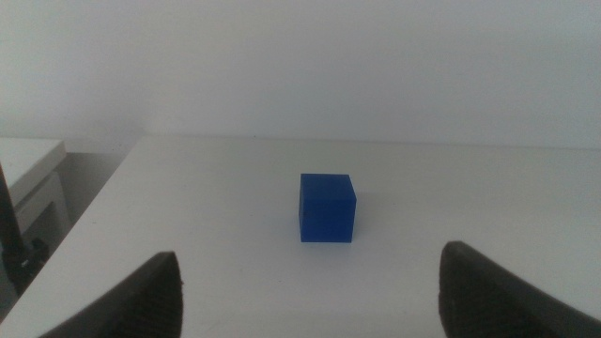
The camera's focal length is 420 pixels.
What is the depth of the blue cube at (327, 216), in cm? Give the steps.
Physical size ≈ 6.6 cm
Edges: (327, 175), (327, 241)
Size in the image = 241 − 175 = 66 px
Depth = focal length × physical size / size in the image = 420 × 6.6 / 66 = 42.0 cm
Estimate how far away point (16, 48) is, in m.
0.56
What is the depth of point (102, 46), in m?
0.56
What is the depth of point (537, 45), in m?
0.58
